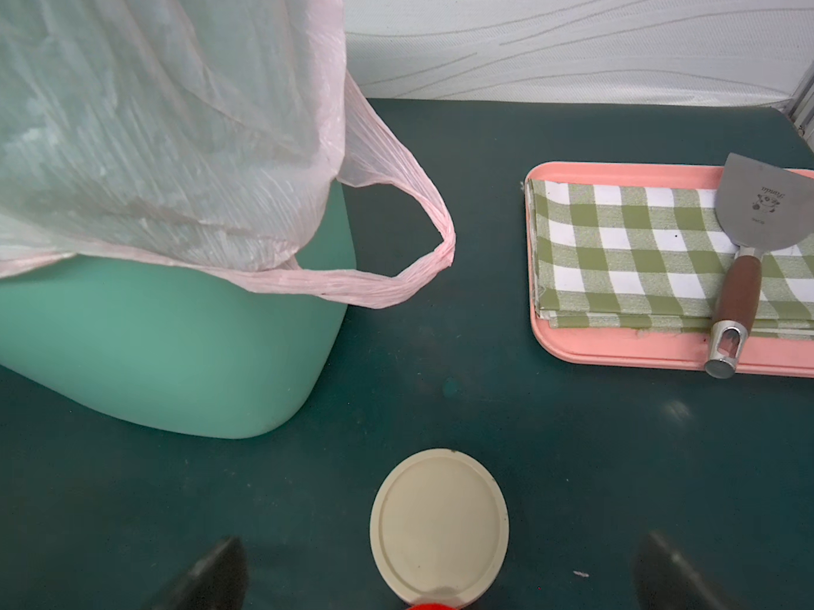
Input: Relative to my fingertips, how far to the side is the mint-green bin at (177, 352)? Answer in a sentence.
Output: Centering the tool tip on the mint-green bin calls for a sideways translation of 12.7 cm left.
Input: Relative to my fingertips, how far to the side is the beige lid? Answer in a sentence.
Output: Centering the tool tip on the beige lid calls for a sideways translation of 0.1 cm right.
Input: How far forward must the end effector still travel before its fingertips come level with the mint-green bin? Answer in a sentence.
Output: The axial distance from the jaws to the mint-green bin is 10.4 cm.
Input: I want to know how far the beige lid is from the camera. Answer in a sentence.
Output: The beige lid is at a depth of 23.2 cm.
